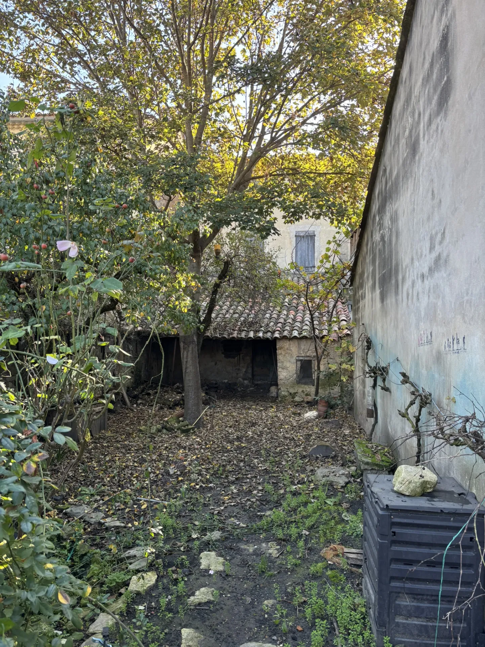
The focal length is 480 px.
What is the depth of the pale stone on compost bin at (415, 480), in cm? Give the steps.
Edges: (392, 480), (437, 480)
Physical size ≈ 29.5 cm
Apparent size = 437 − 392 = 45 px
Depth = focal length × physical size ÷ apparent size = 480 × 29.5 ÷ 45 = 314.7 cm
